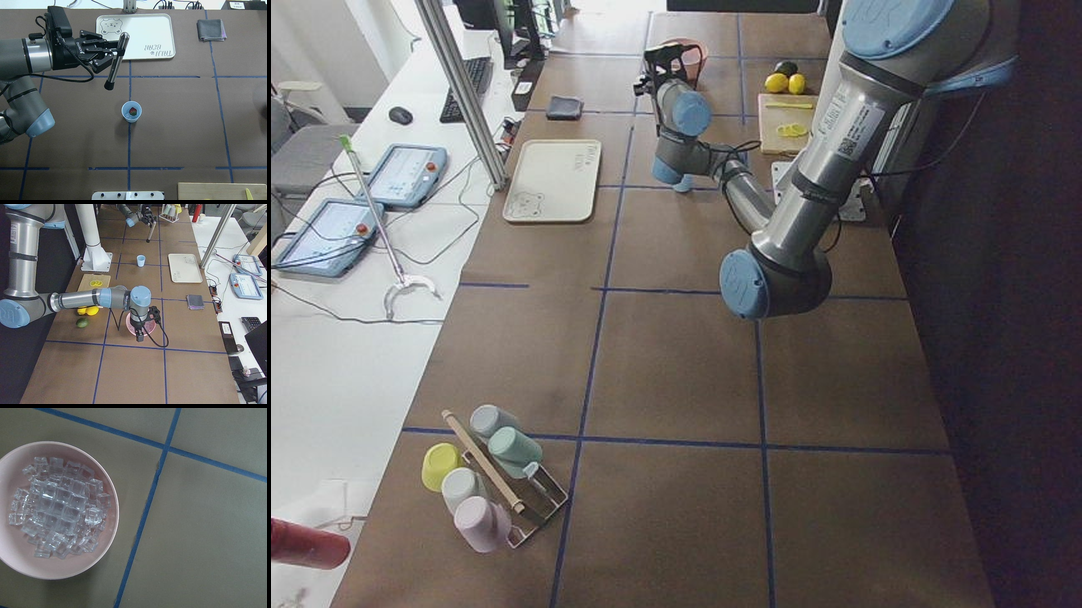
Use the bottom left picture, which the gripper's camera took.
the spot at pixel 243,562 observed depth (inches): 15.3
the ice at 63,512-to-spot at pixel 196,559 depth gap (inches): 2.5
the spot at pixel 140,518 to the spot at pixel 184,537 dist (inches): 3.8
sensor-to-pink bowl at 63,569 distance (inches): 12.2
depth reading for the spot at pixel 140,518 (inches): 14.9
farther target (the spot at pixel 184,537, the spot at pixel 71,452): spot at pixel 184,537
